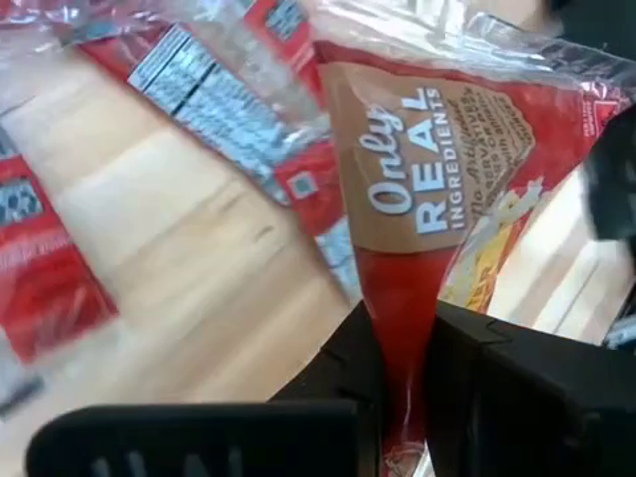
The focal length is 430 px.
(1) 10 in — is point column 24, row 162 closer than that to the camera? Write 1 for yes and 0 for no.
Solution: 1
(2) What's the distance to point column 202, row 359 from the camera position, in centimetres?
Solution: 25.8 cm.
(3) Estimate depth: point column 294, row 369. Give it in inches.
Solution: 11.8 in.
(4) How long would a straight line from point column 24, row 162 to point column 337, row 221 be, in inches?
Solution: 7.0 in.
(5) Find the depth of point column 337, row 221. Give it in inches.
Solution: 11.8 in.
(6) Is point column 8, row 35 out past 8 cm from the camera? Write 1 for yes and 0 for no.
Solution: 1
